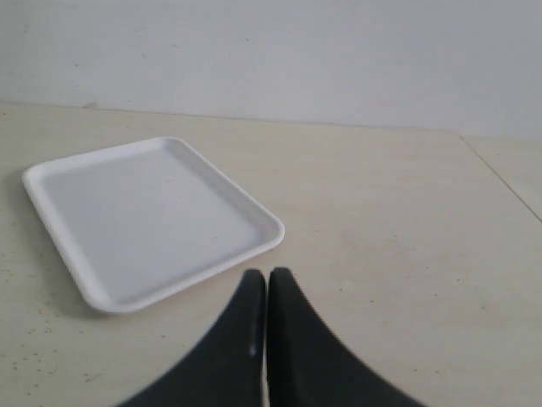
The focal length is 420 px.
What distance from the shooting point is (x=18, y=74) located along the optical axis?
623 millimetres

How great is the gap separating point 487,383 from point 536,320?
96mm

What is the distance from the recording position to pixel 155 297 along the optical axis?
351 mm

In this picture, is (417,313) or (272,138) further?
(272,138)

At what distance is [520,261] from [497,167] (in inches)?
8.79

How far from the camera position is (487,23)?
23.94 inches

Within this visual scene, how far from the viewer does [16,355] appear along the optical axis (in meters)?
0.307

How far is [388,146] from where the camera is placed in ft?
2.140

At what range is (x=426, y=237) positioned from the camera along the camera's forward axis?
0.465m

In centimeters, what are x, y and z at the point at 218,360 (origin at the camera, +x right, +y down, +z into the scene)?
(-0.9, 2.7, 7.4)

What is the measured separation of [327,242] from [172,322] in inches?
7.00

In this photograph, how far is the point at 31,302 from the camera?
0.348 metres

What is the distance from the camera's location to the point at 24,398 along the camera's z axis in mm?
282

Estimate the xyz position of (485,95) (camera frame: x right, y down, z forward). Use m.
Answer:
(0.342, -0.173, 0.677)

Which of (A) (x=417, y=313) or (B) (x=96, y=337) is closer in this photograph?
(B) (x=96, y=337)

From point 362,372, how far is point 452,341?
32.2cm

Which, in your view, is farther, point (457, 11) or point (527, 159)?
point (527, 159)
